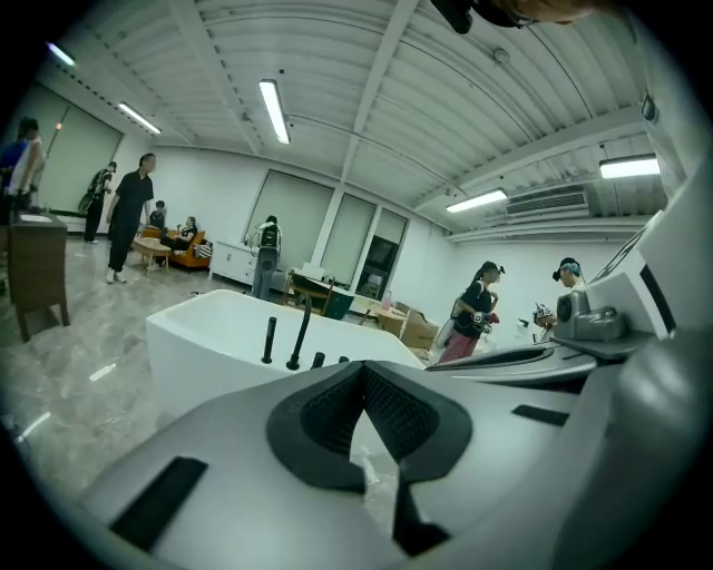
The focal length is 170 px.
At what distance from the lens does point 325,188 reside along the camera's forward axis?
339.6 centimetres

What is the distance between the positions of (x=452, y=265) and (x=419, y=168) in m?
2.715

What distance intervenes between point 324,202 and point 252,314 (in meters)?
3.044

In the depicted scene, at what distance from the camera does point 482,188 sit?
2092 millimetres

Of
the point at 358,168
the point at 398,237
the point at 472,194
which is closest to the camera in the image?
the point at 472,194

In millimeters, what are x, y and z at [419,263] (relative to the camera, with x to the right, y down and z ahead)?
(1482, -459, 3933)

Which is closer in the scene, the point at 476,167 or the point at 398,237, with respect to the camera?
the point at 476,167

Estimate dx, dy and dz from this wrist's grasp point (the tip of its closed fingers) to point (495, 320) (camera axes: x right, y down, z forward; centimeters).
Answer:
(126.2, 30.0, 118.2)

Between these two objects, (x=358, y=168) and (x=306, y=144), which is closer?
(x=306, y=144)

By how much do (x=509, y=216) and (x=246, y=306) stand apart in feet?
13.012

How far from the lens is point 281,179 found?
3.119 meters

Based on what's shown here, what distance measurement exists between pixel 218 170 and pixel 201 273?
222.0 cm

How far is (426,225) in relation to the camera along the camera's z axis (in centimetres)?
387.5

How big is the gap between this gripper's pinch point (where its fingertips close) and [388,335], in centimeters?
137.8

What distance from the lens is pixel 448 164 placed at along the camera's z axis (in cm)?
196.9

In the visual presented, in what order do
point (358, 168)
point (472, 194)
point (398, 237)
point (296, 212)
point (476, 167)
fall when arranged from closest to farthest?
point (476, 167) < point (472, 194) < point (358, 168) < point (296, 212) < point (398, 237)

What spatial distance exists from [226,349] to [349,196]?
3.716 metres

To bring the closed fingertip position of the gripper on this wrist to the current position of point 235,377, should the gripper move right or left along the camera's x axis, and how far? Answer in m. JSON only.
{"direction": "left", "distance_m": 0.507}

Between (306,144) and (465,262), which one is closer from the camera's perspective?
(306,144)

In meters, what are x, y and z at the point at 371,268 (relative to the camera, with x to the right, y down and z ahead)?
(0.307, -0.310, 3.883)

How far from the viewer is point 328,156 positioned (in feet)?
8.805

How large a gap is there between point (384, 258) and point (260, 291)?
8.949ft

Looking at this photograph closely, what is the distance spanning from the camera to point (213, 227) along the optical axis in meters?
2.766

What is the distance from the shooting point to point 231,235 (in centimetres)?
291.7

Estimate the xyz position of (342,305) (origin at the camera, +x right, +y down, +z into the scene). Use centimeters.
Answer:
(-28.5, 42.5, 301.2)

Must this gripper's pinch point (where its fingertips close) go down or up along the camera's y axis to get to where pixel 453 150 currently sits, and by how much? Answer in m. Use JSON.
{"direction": "up", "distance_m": 1.765}

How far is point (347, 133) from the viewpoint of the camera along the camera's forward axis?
5.622ft
